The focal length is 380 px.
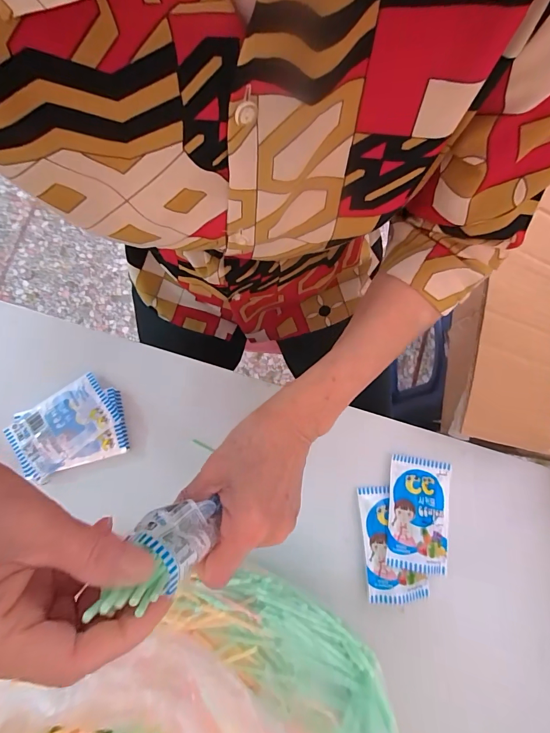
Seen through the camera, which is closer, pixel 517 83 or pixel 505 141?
pixel 517 83

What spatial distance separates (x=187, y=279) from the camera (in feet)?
1.495

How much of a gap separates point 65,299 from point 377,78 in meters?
1.171

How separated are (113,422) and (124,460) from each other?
0.137 ft

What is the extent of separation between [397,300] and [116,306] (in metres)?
1.019

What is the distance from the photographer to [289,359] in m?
0.643

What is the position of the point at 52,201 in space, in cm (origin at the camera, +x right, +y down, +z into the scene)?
(-15.0, -11.2, 24.6)

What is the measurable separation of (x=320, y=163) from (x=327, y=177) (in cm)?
1.1

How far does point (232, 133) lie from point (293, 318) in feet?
1.148

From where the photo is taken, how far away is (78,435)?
38.2cm

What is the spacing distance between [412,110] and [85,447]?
393 millimetres

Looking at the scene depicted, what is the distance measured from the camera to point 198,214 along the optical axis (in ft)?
0.869

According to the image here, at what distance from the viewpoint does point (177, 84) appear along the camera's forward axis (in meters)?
0.192

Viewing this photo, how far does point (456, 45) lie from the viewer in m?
0.162

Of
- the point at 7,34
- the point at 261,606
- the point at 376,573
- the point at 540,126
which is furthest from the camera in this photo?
the point at 376,573

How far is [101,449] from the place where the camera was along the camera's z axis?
0.387 meters

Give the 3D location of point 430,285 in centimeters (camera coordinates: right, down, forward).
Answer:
(12.0, -6.3, 28.7)

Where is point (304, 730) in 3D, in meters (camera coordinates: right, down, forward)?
(0.019, 0.242, 0.265)

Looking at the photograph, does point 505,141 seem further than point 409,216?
No

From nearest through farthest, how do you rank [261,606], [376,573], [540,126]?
[540,126], [261,606], [376,573]

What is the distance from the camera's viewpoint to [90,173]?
9.04 inches

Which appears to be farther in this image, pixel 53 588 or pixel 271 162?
pixel 271 162

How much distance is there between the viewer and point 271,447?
9.88 inches
